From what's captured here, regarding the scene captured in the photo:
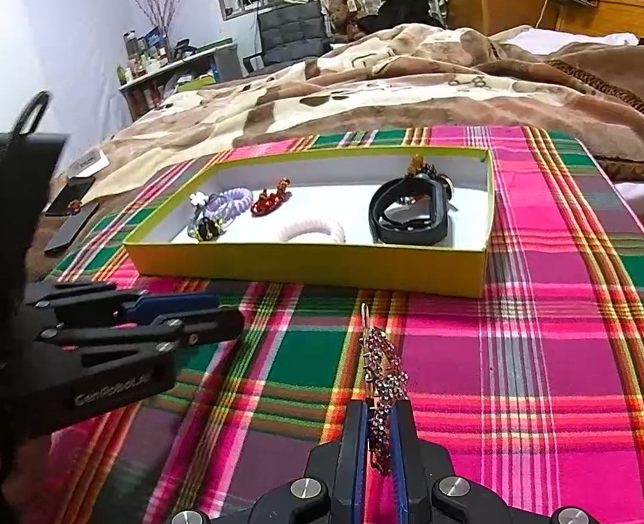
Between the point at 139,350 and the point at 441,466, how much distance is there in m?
0.119

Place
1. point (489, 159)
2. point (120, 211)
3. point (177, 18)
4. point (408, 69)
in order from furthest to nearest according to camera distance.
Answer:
1. point (177, 18)
2. point (408, 69)
3. point (120, 211)
4. point (489, 159)

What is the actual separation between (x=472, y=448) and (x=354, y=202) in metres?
0.225

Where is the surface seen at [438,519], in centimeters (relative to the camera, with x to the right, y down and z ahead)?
(2.3, 5.4, 6.5)

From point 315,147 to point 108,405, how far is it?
0.393m

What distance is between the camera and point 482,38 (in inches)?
44.88

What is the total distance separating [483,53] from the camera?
3.644 feet

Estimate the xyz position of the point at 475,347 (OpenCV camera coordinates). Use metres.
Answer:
(0.076, 0.041, 0.176)

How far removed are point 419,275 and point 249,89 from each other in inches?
51.76

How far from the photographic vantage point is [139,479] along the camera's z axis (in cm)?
15.5

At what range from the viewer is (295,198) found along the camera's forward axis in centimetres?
34.8

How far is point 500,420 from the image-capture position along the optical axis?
141 millimetres

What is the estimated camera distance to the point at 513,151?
35.4 cm

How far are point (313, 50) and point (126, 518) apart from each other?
2.583 meters

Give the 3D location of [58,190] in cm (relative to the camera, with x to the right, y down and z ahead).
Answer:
(-67.9, -20.6, 80.4)

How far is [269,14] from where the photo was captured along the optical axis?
7.306ft

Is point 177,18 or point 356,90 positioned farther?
point 177,18

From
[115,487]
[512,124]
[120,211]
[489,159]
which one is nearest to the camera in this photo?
[115,487]

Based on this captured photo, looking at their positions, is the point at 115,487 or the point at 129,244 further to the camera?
the point at 129,244

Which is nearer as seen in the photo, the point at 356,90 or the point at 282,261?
the point at 282,261

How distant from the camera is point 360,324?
20.7 centimetres

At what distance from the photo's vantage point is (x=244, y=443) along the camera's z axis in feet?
0.532

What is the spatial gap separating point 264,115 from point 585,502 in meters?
0.933
